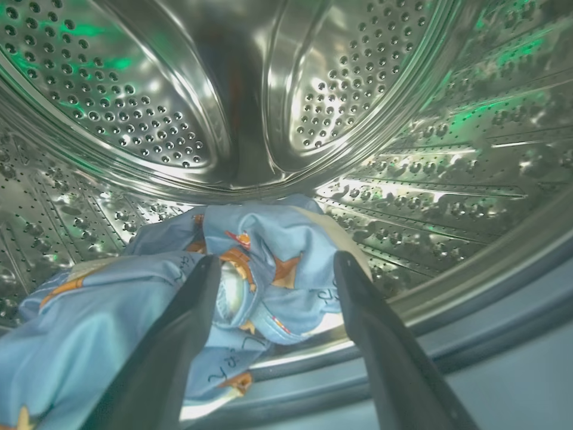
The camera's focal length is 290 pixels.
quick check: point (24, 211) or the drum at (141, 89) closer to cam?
Point (24, 211).
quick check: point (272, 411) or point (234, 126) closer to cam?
Point (272, 411).
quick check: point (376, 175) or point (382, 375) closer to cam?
Point (382, 375).
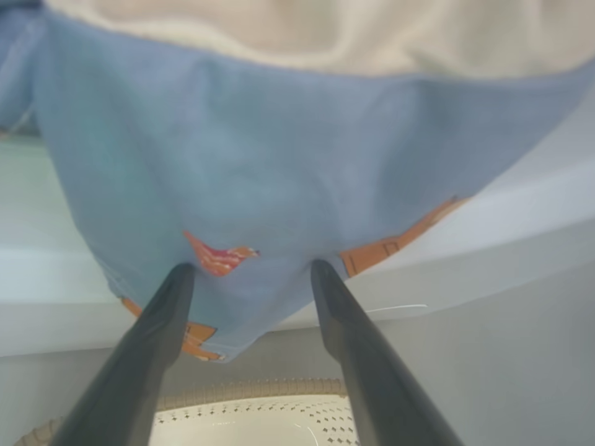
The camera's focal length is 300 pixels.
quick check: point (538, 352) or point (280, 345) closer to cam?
Point (280, 345).
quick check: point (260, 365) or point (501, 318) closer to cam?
Point (260, 365).
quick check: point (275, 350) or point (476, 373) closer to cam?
Point (275, 350).
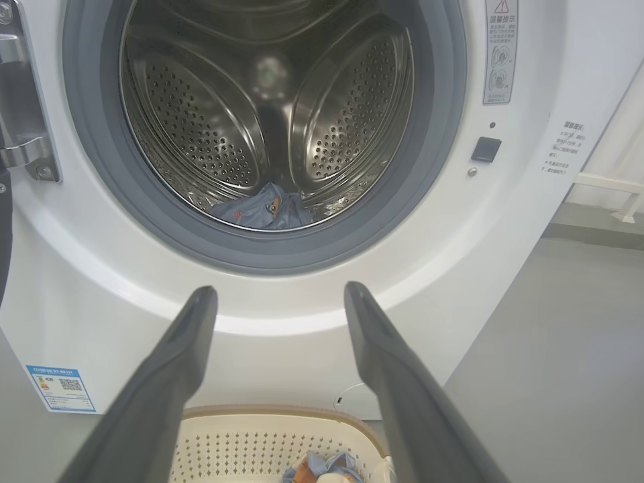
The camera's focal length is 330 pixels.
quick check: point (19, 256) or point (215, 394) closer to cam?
Point (19, 256).
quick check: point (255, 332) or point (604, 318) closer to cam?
Point (255, 332).
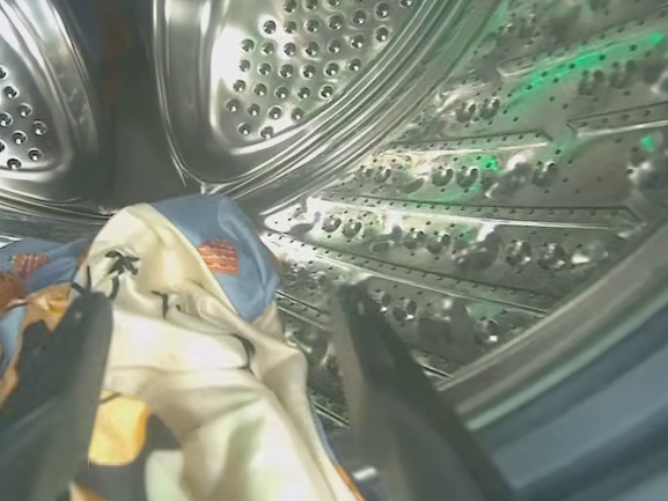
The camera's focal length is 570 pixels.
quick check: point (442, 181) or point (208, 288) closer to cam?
Point (208, 288).
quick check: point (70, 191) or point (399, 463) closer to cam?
Point (399, 463).
